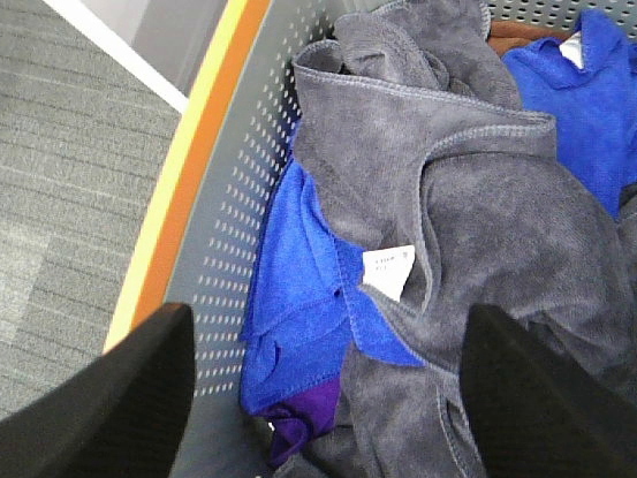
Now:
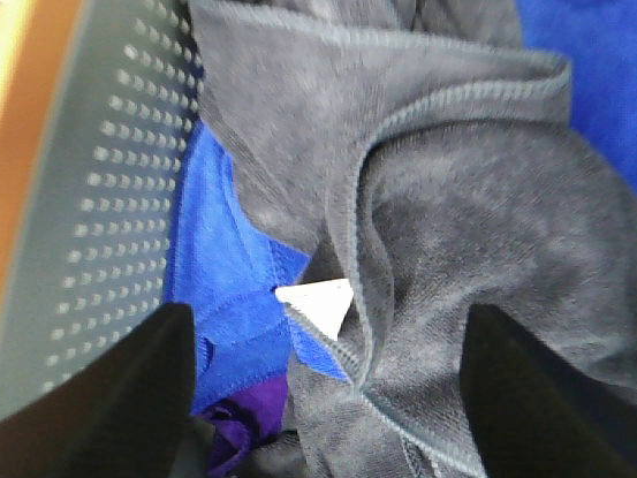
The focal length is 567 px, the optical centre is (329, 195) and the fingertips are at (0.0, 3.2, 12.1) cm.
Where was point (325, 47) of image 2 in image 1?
[393, 99]
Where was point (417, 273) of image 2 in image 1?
[454, 259]
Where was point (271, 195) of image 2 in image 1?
[348, 205]
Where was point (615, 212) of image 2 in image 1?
[591, 216]
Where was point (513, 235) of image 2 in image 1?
[521, 232]
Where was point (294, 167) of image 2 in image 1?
[368, 181]
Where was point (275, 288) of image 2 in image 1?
[339, 290]
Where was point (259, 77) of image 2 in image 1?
[346, 121]
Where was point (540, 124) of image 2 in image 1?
[537, 157]
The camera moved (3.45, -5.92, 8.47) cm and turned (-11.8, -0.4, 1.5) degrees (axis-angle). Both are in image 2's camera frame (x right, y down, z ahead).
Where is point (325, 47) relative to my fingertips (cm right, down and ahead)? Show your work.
Same point in image 1: (393, 99)
Lens distortion: small
With the camera's turn undone = (393, 99) rotated by (11.8, 0.4, -1.5) degrees = (397, -29)
Parallax in y = -29 - 47 = -76 px
Pixels from centre = -29 - 195 = -224 px
Depth = (focal length * move down - pixels from centre * move ahead) / parallax = (567 * (-5.92) - (-224) * 8.47) / (-76) = (-3356.64 - (-1897.28)) / (-76) = -1459.36 / (-76) = 19.2 cm
Right of the camera = (x - centre x) * depth / focal length = (325 - 329) * 19.2 / 567 = -0.1 cm
Down from the camera = (y - centre y) * depth / focal length = (47 - 195) * 19.2 / 567 = -5.0 cm
Offset = (right, down, depth) - fingertips = (-0.1, -5.0, 19.2) - (0.0, 3.2, 12.1) = (-0.1, -8.2, 7.1) cm
Between the fingers? no
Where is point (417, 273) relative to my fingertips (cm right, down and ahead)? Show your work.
Same point in image 1: (454, 259)
Lens distortion: small
With the camera's turn undone = (454, 259) rotated by (11.8, 0.4, -1.5) degrees = (458, 138)
Parallax in y = 138 - 273 = -135 px
Pixels from centre = 138 - 195 = -57 px
Depth = (focal length * move down - pixels from centre * move ahead) / parallax = (567 * (-5.92) - (-57) * 8.47) / (-135) = (-3356.64 - (-482.79)) / (-135) = -2873.85 / (-135) = 21.3 cm
Right of the camera = (x - centre x) * depth / focal length = (417 - 329) * 21.3 / 567 = 3.3 cm
Down from the camera = (y - centre y) * depth / focal length = (273 - 195) * 21.3 / 567 = 2.9 cm
Offset = (right, down, depth) - fingertips = (3.3, 2.9, 21.3) - (0.0, 3.2, 12.1) = (3.3, -0.3, 9.2) cm
Between the fingers? no
